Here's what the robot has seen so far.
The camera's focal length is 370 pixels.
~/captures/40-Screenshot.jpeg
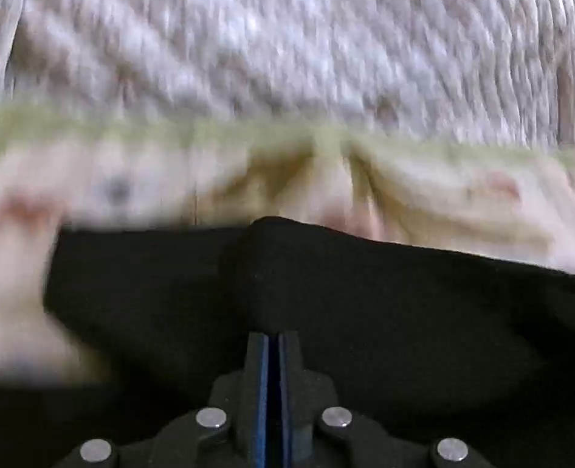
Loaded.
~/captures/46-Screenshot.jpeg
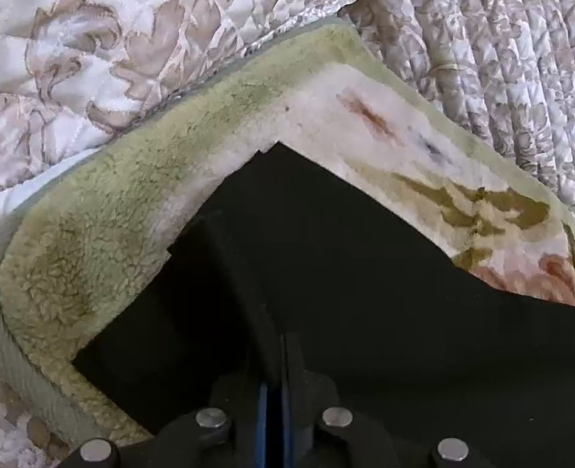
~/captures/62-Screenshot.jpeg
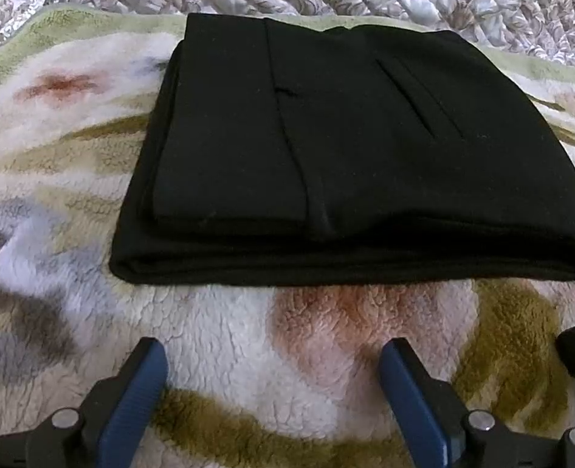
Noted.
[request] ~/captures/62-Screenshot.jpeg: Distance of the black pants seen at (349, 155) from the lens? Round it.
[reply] I'd estimate 14cm.
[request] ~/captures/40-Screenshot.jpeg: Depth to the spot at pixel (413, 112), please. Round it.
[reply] Maybe 47cm.
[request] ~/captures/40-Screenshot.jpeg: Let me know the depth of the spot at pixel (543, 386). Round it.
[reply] The camera is 14cm from the spot at pixel (543, 386).
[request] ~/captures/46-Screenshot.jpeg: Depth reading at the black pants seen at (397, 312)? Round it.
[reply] Estimated at 18cm.
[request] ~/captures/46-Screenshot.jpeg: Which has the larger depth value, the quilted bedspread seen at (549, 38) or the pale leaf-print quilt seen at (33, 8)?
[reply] That's the quilted bedspread.
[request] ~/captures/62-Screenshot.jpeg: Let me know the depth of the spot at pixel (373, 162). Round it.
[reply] I'd say 14cm.
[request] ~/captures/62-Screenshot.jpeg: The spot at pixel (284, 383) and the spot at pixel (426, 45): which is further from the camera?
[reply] The spot at pixel (426, 45) is more distant.
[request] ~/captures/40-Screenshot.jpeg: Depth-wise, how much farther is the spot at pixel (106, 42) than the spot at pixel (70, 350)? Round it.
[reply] That's about 16cm.
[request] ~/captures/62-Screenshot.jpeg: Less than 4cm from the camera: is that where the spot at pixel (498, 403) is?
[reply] Nope
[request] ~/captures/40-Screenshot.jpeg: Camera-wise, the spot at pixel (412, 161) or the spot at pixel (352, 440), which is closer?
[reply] That would be the spot at pixel (352, 440).
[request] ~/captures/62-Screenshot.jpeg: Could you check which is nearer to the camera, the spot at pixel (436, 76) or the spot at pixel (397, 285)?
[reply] I'd say the spot at pixel (397, 285).
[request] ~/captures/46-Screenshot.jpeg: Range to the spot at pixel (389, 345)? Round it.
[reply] About 16cm.
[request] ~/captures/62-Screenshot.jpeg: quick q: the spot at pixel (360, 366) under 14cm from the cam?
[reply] Yep
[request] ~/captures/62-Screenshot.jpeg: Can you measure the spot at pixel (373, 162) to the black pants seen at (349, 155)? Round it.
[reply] It comes to 1cm.
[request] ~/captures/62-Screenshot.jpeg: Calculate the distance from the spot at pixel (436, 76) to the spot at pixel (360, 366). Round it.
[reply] Looks like 16cm.
